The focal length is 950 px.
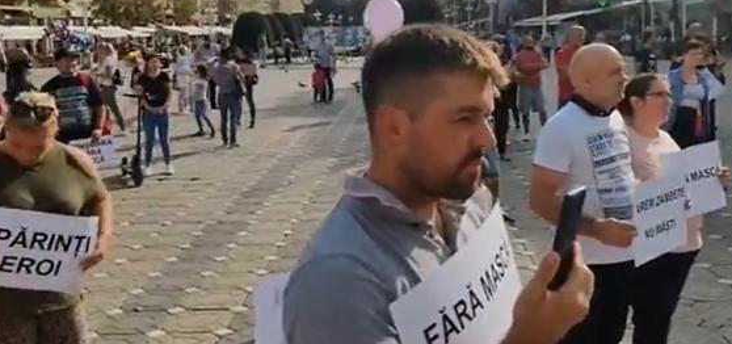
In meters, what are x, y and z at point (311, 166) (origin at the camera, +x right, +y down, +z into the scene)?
(-0.78, -0.08, 13.55)

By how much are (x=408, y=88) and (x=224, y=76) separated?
46.3 ft

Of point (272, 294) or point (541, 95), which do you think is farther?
point (541, 95)

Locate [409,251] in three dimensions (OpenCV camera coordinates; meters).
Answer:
(0.08, 0.15, 1.77)

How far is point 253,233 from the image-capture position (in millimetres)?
8978

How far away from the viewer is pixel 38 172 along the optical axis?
3.64 m

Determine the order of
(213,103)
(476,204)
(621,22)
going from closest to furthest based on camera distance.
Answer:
(476,204) < (213,103) < (621,22)

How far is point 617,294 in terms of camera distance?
4090mm

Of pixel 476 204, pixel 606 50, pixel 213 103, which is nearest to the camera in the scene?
pixel 476 204

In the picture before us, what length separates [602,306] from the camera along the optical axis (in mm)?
4081

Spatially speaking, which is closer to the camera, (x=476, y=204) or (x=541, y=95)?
(x=476, y=204)

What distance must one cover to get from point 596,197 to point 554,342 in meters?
2.48

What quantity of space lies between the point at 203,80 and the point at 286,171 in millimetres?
4637

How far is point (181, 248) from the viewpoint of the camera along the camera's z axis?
8.38m

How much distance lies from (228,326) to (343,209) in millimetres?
4469

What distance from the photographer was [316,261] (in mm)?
1685

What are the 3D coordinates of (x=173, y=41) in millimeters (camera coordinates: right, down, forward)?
(-15579, -10578, 76478)

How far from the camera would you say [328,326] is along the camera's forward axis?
162 cm

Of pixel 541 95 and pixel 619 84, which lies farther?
pixel 541 95

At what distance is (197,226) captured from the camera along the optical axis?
9360 mm

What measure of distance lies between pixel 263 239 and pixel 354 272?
710 cm

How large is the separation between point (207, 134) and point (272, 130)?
1.43m

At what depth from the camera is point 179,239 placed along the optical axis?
8.77 m
